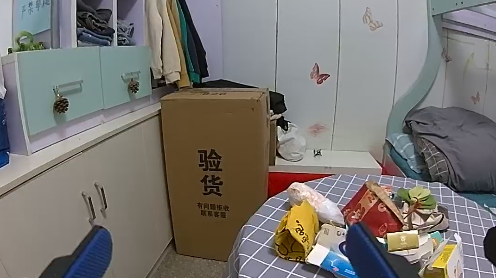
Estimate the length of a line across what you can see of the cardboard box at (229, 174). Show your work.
Real size ≈ 44.8 cm
Opposite edges: (167, 176), (267, 173)
Apparent size = sqrt((267 - 167)^2 + (176 - 173)^2) = 100 px
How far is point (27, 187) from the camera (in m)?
0.55
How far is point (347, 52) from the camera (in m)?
1.57
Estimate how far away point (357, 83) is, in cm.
160.7
